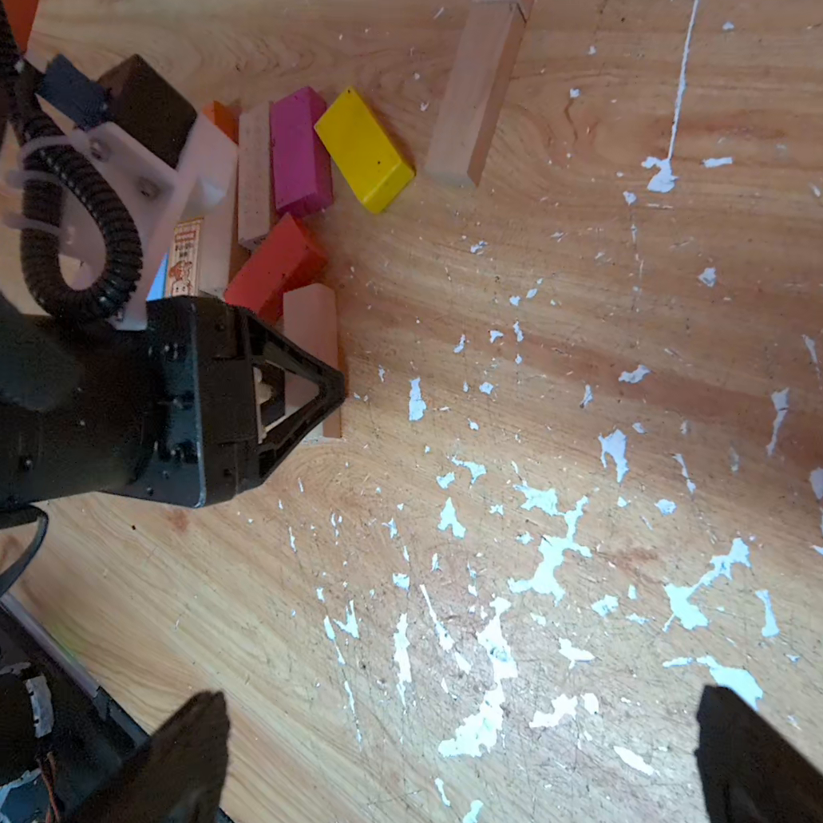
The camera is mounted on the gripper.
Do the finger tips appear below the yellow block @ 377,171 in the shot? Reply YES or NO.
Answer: YES
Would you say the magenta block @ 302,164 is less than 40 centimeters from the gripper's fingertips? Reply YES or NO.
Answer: YES
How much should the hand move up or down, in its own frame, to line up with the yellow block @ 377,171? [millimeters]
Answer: Up by 69 millimeters
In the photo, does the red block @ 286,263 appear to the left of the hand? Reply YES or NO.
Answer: YES
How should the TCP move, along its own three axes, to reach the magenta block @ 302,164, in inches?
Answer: Left by 3.6 inches, up by 2.8 inches, forward by 10.1 inches
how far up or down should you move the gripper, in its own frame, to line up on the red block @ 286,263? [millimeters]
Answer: Up by 26 millimeters
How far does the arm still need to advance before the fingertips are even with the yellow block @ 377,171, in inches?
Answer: ~9.0 inches
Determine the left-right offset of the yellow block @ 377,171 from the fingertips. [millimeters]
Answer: Left by 46 millimeters
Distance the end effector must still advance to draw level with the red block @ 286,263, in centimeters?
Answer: ~22.9 centimeters
